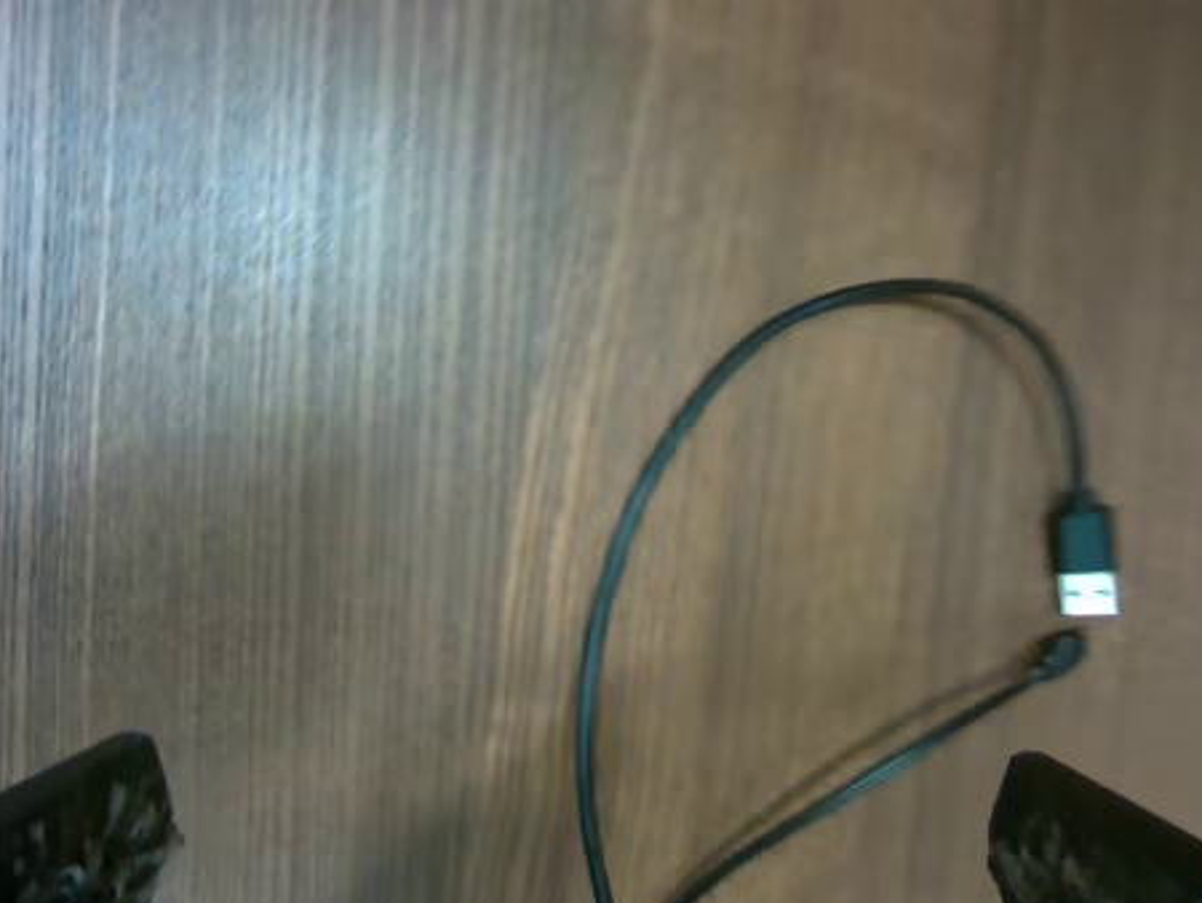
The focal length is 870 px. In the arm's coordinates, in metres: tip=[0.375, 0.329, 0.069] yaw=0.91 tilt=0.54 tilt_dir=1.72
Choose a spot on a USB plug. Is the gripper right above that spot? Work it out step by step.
USB plug: at (1085, 565)
Spot straight below the gripper: (428, 626)
Offset right in the image ≈ 0.172 m
Offset up in the image ≈ 0.004 m
Image right, in the arm's axes = (cos(yaw), sin(yaw)) = (cos(0.91), sin(0.91)) = (0.614, 0.790)
Image up, in the arm's axes = (-sin(yaw), cos(yaw)) = (-0.790, 0.614)
Move = offset right × image right + offset up × image up = 0.172 × (0.614, 0.790) + 0.004 × (-0.790, 0.614) = (0.102, 0.138) m
Target = tip + move = (0.375, 0.329) + (0.102, 0.138) = (0.477, 0.467) m
Distance to move = √(0.102² + 0.138²) = 0.172 m
Lined up (within 0.02 m)? 0.172 ≥ 0.02, so no
